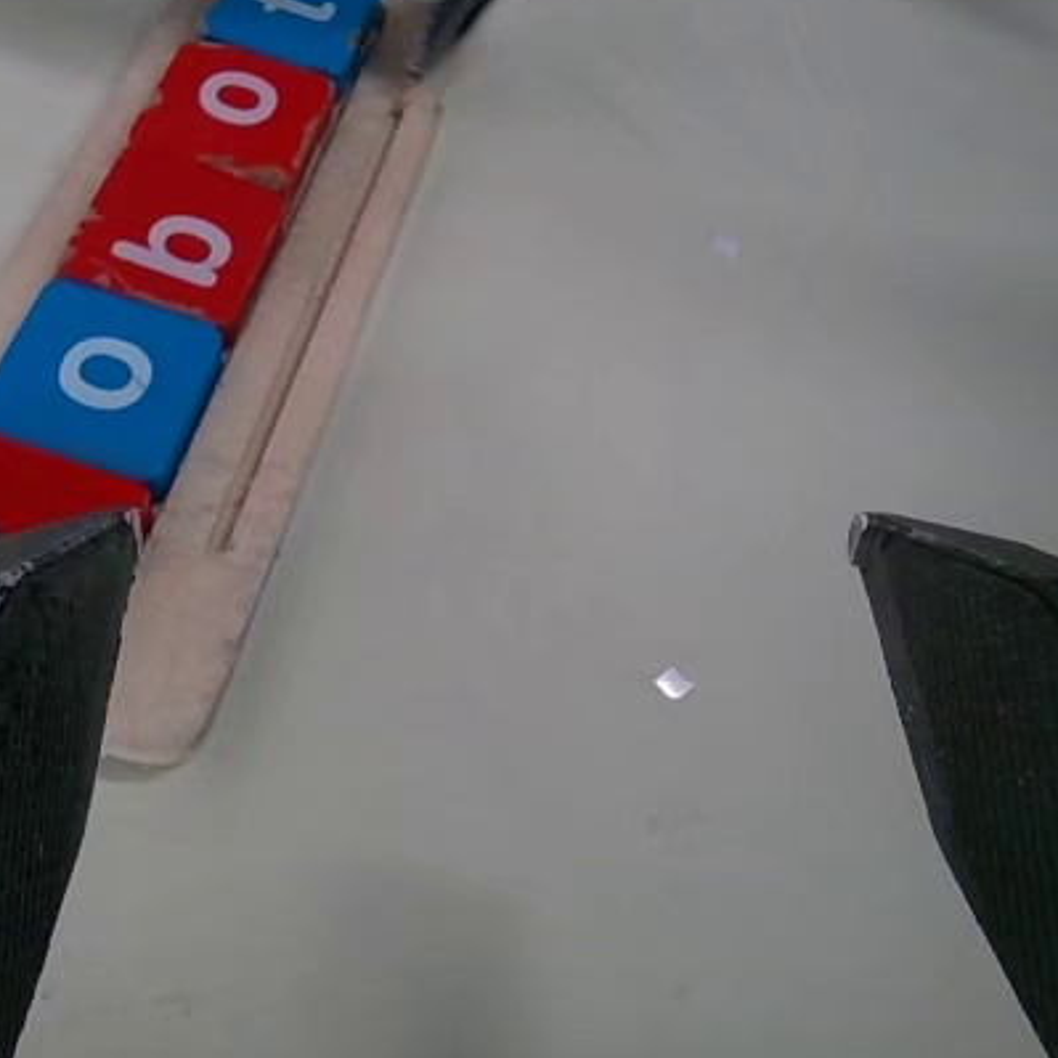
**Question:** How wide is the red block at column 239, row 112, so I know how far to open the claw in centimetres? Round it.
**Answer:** 3

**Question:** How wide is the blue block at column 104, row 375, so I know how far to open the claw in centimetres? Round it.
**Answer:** 3

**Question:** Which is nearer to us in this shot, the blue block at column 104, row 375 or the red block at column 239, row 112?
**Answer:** blue block

